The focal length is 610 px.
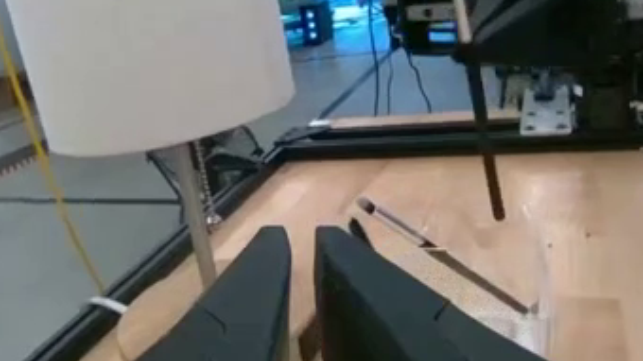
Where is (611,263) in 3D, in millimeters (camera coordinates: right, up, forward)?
(204, -58, 472)

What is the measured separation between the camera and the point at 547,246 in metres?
0.51

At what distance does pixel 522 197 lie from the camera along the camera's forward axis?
59.3 centimetres

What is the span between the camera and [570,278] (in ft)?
1.51

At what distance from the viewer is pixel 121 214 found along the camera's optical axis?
3111 millimetres

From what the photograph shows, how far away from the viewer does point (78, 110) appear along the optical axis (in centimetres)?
30.4

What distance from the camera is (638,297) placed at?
431mm

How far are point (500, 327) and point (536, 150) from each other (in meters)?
0.33

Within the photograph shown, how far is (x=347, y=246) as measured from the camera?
97 mm

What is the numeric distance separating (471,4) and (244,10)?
11.9 cm

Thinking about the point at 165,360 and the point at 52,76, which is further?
the point at 52,76

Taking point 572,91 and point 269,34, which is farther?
point 572,91

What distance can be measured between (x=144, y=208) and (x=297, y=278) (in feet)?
9.40

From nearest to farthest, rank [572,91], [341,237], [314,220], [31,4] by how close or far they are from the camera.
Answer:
[341,237] < [31,4] < [314,220] < [572,91]

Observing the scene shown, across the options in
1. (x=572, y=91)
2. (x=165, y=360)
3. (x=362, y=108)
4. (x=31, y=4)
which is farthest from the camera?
(x=362, y=108)

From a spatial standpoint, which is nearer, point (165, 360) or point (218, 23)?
point (165, 360)

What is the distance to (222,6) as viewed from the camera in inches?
11.95

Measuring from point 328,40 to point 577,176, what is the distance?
4.54m

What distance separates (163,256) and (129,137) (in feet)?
0.87

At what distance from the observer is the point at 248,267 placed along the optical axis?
0.282ft

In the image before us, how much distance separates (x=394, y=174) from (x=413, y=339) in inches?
24.74

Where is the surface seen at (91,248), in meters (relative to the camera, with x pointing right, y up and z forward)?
(-1.078, -0.321, 2.777)

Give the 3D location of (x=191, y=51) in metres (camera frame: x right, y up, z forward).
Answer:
(-0.066, 0.065, 0.301)
